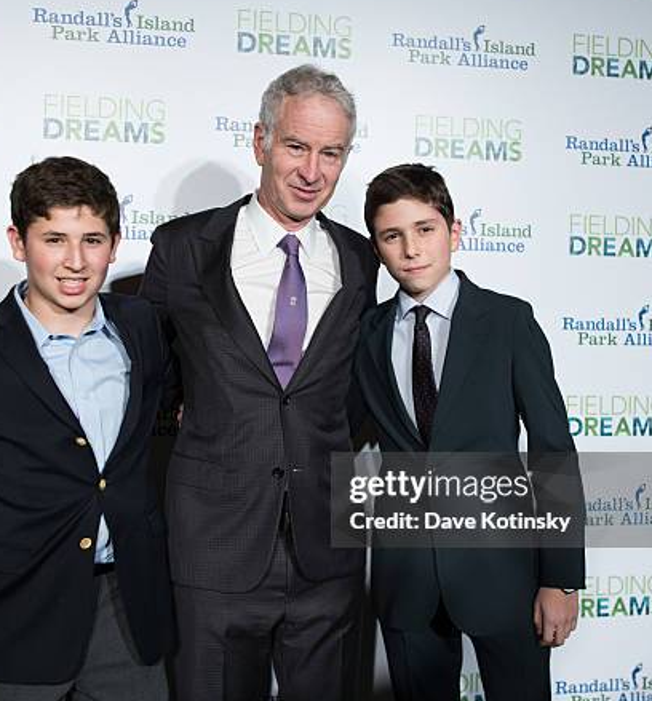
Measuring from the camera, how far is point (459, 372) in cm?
203

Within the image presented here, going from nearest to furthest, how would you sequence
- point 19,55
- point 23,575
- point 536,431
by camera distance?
point 23,575
point 536,431
point 19,55

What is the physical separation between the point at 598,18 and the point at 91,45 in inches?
61.8

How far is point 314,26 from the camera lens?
8.83 ft

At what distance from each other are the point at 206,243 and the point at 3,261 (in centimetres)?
76

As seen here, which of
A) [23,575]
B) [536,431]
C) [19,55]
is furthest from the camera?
[19,55]

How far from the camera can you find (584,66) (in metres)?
2.90

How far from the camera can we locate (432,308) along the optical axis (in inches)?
82.1

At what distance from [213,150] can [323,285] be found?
73 cm

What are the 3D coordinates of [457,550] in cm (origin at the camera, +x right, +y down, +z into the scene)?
(29, 44, 203)

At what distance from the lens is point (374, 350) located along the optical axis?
2122mm

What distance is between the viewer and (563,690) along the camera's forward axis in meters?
2.88

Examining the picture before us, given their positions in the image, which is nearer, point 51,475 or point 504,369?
point 51,475

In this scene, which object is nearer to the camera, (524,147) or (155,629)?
(155,629)

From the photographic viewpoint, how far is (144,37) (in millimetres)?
2573

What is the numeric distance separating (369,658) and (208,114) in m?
1.67

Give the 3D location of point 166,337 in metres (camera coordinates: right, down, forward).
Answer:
(-0.37, -0.03, 2.14)

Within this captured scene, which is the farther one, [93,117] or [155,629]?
[93,117]

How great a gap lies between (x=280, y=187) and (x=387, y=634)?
3.47 feet

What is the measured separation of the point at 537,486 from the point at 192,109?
1.41 m

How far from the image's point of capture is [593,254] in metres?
2.90

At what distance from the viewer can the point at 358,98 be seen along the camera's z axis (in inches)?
107

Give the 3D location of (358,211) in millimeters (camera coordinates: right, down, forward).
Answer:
(96, -411, 2712)
